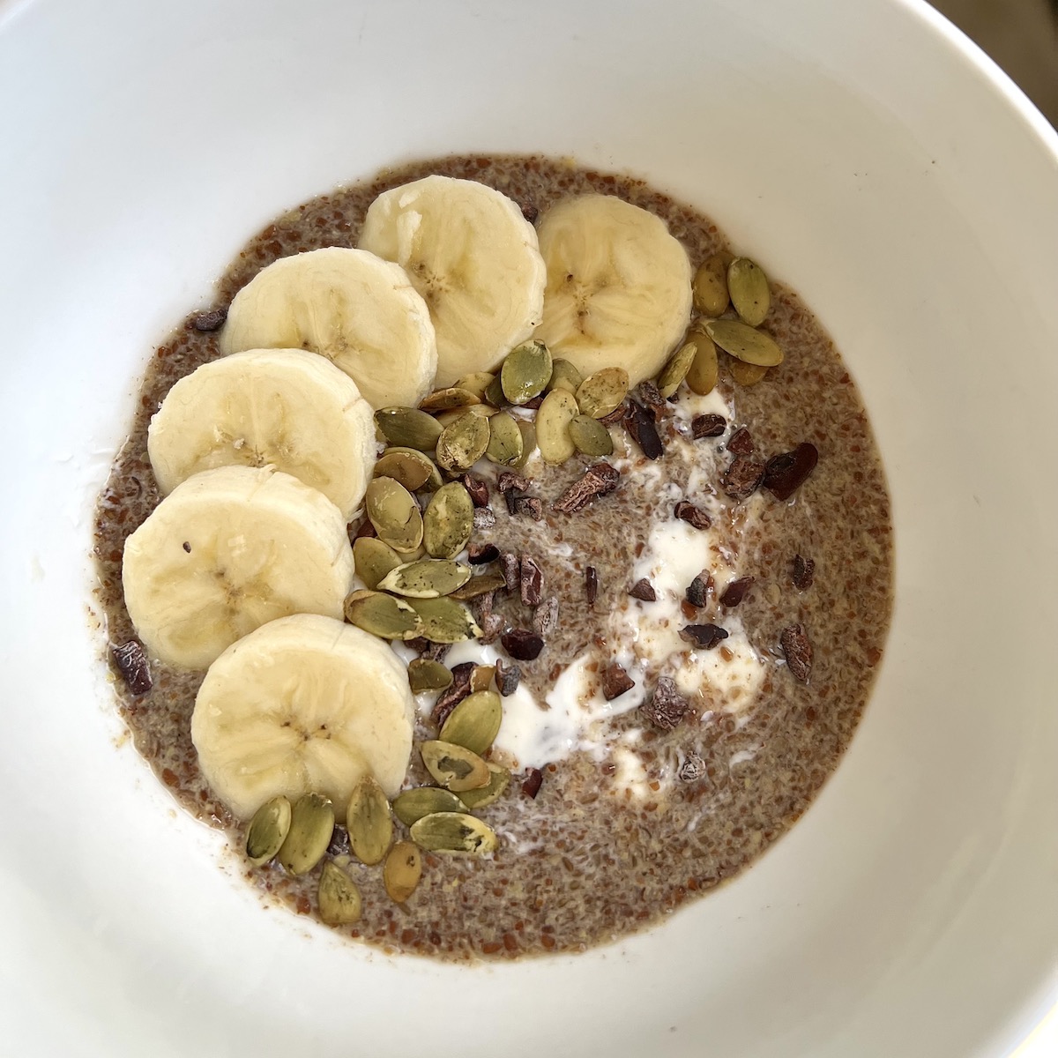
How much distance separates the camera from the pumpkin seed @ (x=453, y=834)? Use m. 0.192 metres.
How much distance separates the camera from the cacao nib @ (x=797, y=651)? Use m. 0.201 metres.
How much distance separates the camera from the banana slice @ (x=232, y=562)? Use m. 0.188 metres.
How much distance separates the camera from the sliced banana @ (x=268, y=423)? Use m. 0.189 metres.
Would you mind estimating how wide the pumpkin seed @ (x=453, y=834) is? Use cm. 0.6 centimetres.
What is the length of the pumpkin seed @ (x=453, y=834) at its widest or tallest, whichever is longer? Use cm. 1.2 centimetres.
